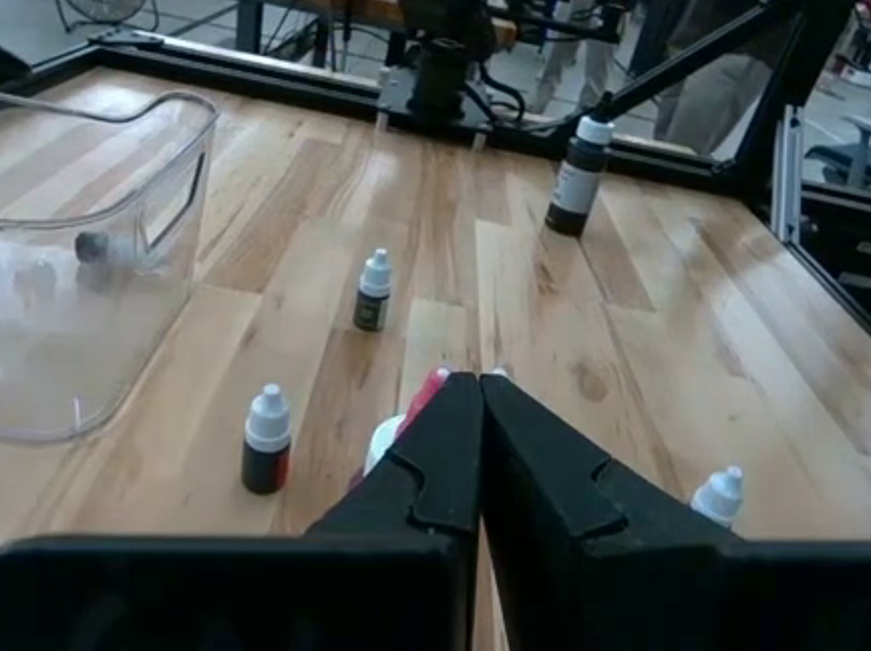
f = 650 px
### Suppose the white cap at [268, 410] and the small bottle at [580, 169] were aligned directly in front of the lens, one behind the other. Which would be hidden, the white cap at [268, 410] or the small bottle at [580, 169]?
The small bottle

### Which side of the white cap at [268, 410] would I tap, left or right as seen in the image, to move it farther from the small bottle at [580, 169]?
Right

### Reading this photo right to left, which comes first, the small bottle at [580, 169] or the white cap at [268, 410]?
The small bottle

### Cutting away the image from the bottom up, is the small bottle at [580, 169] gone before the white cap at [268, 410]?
No

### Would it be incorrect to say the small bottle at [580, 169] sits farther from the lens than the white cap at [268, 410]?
No

